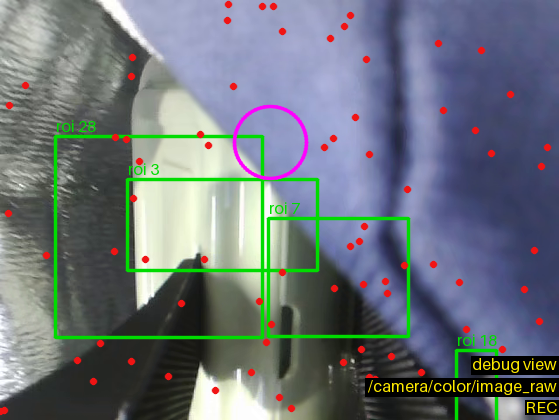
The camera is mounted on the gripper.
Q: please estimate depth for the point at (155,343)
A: 7.6 centimeters
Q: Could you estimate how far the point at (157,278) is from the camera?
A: 14.1 centimeters
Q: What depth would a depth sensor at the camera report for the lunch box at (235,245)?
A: 9.4 centimeters
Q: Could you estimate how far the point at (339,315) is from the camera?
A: 9.6 centimeters
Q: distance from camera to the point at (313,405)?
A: 9.7 centimeters
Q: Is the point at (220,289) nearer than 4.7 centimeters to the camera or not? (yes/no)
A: No
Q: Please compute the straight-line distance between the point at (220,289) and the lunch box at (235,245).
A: 1.2 centimeters
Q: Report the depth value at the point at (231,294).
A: 9.6 centimeters
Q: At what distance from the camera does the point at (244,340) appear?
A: 9.5 centimeters
